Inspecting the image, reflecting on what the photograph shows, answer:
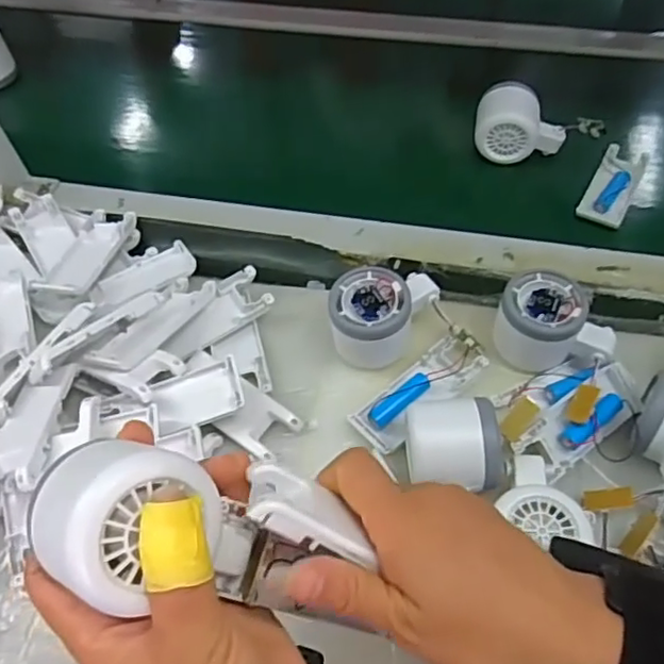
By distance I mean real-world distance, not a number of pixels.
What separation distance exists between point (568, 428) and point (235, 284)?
0.27m

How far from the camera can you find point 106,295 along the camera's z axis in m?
0.53

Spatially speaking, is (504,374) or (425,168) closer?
(504,374)

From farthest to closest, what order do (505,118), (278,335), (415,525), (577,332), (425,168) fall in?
(425,168) > (505,118) > (278,335) > (577,332) > (415,525)

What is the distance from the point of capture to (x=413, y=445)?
395 mm

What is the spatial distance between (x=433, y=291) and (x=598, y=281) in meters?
0.16

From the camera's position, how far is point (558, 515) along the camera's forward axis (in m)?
0.36

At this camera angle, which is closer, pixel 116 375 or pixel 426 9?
pixel 116 375

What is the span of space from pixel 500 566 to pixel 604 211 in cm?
40.6

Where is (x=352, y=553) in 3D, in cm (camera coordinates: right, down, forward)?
(0.9, 9.2, 27.0)

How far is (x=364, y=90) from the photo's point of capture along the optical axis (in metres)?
1.31

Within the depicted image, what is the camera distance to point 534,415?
0.42m

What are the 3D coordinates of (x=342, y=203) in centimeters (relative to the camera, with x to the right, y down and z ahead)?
(2.4, -28.9, 147.2)

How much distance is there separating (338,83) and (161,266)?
892mm

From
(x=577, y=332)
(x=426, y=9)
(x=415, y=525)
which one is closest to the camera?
(x=415, y=525)

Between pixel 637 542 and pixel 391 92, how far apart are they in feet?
3.58

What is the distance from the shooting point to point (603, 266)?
539mm

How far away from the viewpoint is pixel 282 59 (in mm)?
1308

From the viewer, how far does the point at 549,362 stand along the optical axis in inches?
18.37

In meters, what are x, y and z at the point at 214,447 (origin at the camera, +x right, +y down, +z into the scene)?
(-0.082, 0.081, 0.460)

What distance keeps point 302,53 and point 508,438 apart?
1.09 metres

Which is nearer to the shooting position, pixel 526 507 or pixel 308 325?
pixel 526 507

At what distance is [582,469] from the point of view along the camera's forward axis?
1.422ft
